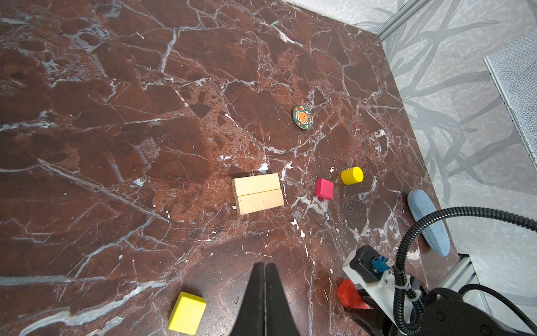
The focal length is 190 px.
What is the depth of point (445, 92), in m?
0.567
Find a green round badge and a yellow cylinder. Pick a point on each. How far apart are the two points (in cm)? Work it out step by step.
Green round badge: at (303, 117), depth ≈ 37.7 cm
Yellow cylinder: at (351, 175), depth ≈ 37.6 cm
Offset in the image plane ≈ 14.6 cm
Depth offset = 37.7 - 37.6 = 0.1 cm
Distance = √(offset in the image plane² + depth offset²) = √(14.6² + 0.1²) = 14.6 cm
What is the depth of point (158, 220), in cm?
23.1
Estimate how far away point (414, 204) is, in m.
0.463
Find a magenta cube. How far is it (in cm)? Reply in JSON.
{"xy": [323, 186], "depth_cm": 34.8}
